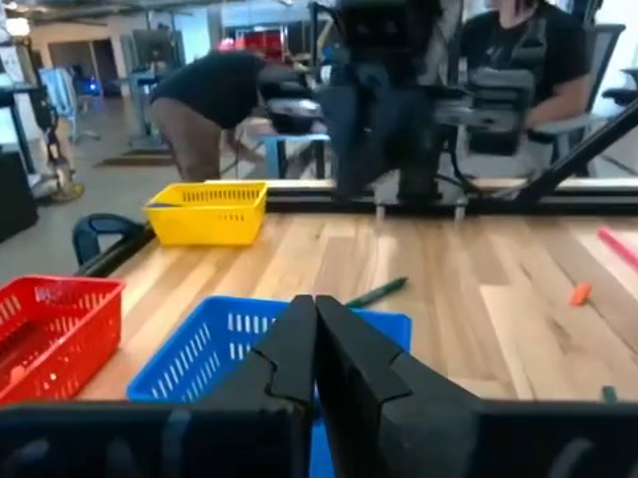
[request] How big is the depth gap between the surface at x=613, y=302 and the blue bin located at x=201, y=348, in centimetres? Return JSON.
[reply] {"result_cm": 10.9}
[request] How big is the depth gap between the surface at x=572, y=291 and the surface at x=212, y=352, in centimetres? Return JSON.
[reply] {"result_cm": 11.5}
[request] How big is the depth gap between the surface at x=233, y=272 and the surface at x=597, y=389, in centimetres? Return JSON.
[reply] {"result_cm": 17.5}
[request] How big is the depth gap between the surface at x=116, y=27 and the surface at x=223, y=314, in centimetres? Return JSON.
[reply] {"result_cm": 411.0}
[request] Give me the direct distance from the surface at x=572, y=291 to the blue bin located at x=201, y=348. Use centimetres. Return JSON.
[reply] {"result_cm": 35.3}
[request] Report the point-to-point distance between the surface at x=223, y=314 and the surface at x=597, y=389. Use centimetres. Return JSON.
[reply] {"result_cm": 26.9}
